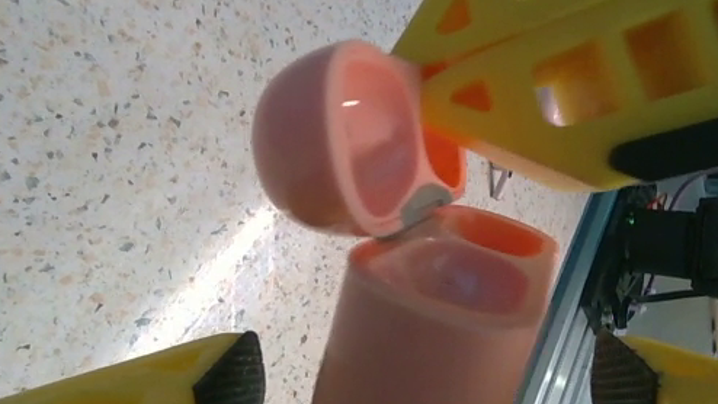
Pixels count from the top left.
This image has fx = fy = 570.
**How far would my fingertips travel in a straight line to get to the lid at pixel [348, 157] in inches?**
~1.8 inches.

